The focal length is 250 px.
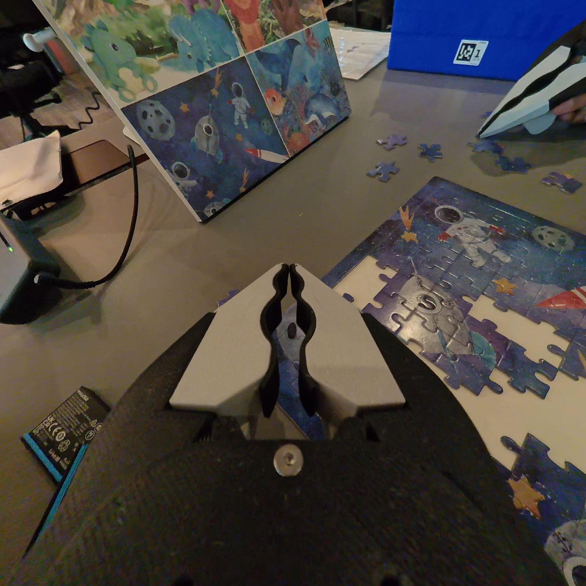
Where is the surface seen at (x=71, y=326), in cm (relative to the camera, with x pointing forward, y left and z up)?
(20.8, 18.8, -2.8)

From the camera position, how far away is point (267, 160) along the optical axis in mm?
300

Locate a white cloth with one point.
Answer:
(28, 168)

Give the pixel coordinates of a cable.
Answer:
(77, 285)

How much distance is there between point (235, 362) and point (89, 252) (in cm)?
27.0

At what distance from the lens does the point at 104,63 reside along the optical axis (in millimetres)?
194

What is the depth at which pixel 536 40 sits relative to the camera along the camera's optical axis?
0.37 metres

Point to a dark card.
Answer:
(66, 428)

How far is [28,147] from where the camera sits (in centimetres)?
35.3

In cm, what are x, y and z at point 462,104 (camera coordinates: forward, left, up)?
(38.3, -26.4, 29.4)

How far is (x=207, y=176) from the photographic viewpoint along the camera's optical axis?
0.845 ft

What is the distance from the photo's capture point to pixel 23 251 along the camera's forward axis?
0.20 m

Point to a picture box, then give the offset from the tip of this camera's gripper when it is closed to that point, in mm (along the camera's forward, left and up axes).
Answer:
[222,127], offset (107, 75, 161)

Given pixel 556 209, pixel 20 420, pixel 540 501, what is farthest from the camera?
pixel 556 209

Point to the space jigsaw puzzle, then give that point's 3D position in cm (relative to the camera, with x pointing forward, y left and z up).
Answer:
(475, 253), at (22.5, -16.7, 3.6)

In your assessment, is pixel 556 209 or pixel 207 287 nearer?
pixel 207 287

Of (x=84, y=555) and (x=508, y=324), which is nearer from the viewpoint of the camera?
(x=84, y=555)

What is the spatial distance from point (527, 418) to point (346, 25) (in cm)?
254.5

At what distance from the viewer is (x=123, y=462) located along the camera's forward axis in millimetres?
53

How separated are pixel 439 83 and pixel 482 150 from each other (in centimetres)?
21.8

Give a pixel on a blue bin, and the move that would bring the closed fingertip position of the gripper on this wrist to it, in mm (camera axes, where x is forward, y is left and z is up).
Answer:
(428, 34), offset (262, -228, 421)

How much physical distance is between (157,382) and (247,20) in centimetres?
36.4

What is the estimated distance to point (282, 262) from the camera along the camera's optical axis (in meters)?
0.23
